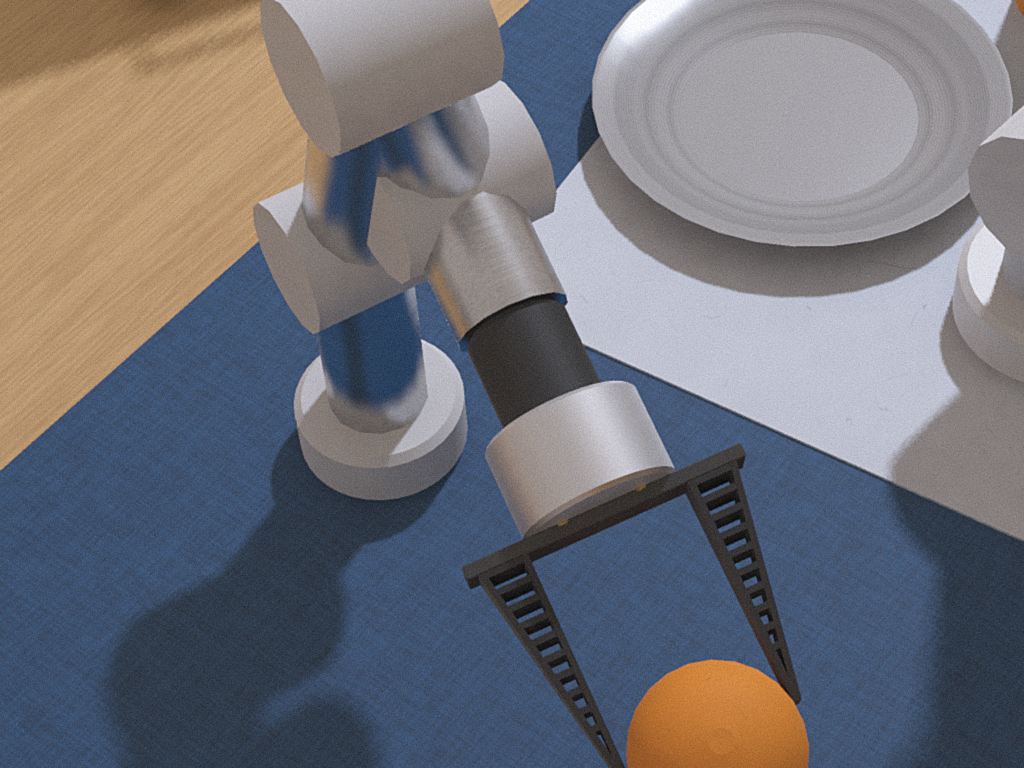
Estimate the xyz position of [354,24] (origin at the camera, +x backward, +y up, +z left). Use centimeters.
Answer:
(-78.8, 13.1, 5.7)

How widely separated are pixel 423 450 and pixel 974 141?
1.192 ft

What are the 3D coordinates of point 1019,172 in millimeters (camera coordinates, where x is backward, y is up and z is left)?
(-1013, 99, -237)

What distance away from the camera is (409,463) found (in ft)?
3.458

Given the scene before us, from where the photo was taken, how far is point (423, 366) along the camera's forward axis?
1.051 meters

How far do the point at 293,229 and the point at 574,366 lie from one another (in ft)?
0.510

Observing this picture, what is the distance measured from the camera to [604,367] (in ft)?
3.685

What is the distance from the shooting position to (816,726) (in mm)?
989

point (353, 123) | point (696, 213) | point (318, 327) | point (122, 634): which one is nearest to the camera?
point (353, 123)

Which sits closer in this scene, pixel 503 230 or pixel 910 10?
pixel 503 230

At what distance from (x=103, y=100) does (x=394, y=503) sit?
47.44 inches

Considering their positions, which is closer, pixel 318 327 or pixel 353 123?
pixel 353 123

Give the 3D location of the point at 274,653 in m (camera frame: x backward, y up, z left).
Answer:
(-1.026, -0.128, 0.112)

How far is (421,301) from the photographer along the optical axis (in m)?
1.156

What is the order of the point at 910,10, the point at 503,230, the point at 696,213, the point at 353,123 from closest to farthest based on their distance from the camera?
the point at 353,123 → the point at 503,230 → the point at 696,213 → the point at 910,10

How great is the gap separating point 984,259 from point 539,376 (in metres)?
0.343

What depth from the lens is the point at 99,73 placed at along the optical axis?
2.200m

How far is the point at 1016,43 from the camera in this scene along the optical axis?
1.255 metres

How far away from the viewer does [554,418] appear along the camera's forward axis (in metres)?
0.846

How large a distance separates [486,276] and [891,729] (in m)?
0.294

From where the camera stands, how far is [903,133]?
120.9cm

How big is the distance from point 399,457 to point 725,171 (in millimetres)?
273

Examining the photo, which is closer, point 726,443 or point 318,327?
point 318,327
